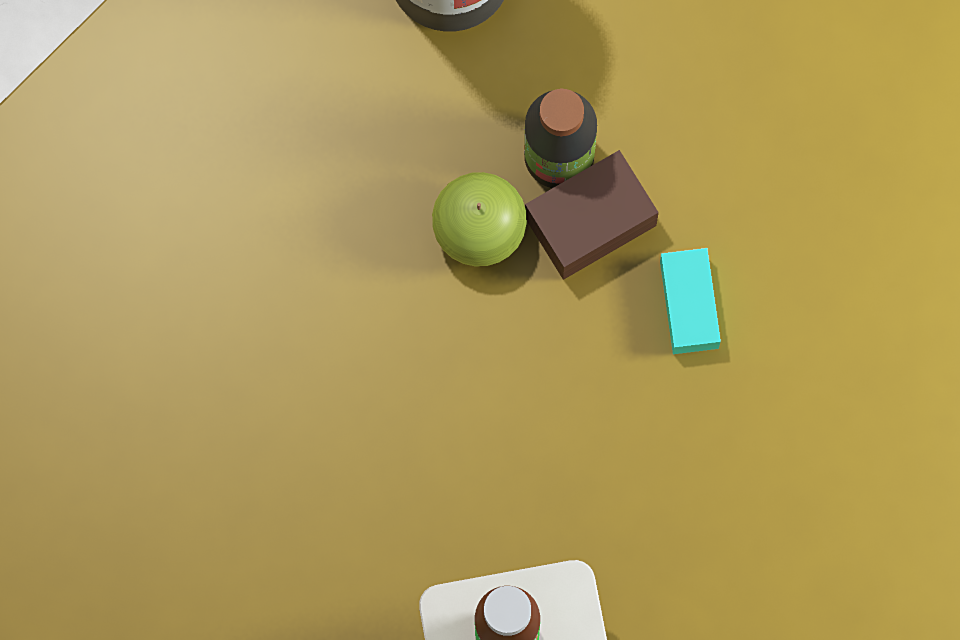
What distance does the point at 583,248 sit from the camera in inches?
99.13

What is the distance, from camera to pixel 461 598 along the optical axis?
2.425 metres

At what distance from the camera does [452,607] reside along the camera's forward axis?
7.950 feet

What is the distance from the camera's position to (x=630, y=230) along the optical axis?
2.526 metres

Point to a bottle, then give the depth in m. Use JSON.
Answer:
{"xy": [559, 136], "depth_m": 2.473}

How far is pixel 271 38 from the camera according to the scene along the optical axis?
2593mm

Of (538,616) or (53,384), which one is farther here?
(53,384)

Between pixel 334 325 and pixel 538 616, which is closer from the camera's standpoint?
pixel 538 616

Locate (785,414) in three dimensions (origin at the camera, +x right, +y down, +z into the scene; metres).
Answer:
(0.213, 0.066, 2.529)

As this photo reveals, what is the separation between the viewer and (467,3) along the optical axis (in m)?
2.537

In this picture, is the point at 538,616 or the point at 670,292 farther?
the point at 670,292

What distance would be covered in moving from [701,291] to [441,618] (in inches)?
11.90

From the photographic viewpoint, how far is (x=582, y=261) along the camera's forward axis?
2531 mm

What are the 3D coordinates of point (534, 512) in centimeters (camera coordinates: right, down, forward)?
(3.8, 13.4, 251.4)

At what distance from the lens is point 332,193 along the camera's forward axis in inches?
101.05

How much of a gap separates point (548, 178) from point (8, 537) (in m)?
0.452

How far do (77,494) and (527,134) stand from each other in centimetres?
40.0

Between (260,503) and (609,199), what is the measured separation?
0.322m
